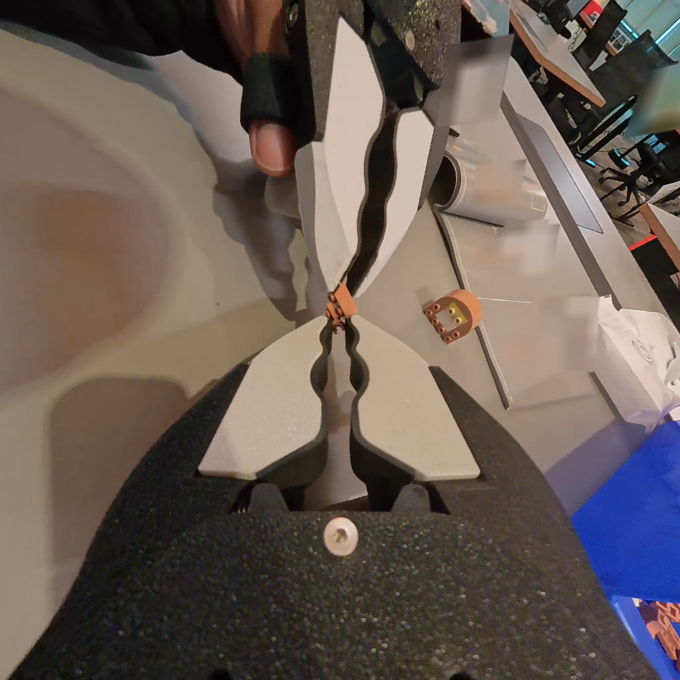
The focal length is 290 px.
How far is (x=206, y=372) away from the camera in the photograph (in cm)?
14.0

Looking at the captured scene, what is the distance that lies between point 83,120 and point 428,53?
0.622 ft

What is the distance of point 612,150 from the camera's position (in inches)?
168.22

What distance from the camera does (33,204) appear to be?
0.448 feet

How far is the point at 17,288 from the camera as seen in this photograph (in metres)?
0.122

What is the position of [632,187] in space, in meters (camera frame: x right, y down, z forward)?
(3.587, -1.864, 3.496)

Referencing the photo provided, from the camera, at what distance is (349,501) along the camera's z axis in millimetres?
144

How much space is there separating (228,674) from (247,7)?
19.9 centimetres

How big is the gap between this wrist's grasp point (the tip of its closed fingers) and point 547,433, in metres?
0.199

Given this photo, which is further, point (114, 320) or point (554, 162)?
point (554, 162)

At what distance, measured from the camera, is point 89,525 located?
0.104 meters

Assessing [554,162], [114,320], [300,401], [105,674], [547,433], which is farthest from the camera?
[554,162]

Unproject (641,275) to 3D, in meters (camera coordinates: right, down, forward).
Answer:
(0.479, -0.102, 0.454)

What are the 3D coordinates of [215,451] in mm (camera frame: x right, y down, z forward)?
(-29, 26, 67)

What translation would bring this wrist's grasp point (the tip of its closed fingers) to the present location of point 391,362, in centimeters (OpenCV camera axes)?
(1.8, 1.7, -4.6)

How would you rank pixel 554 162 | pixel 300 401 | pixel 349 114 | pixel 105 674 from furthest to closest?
pixel 554 162 > pixel 349 114 > pixel 300 401 > pixel 105 674

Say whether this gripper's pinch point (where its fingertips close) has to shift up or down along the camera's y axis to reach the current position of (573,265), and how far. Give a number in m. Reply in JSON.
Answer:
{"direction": "up", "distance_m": 0.086}

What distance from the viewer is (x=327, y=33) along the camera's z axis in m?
0.095

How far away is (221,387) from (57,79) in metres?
0.226

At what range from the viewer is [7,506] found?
9.8 cm

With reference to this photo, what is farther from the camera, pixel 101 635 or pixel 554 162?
pixel 554 162

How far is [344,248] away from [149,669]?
0.383 ft

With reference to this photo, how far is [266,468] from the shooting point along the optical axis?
0.064 metres

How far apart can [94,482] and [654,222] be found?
6.168 ft

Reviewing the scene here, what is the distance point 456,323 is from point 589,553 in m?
0.145

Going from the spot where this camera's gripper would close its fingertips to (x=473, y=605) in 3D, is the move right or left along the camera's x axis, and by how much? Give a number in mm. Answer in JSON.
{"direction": "right", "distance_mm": 20}

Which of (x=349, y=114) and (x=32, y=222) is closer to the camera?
(x=349, y=114)
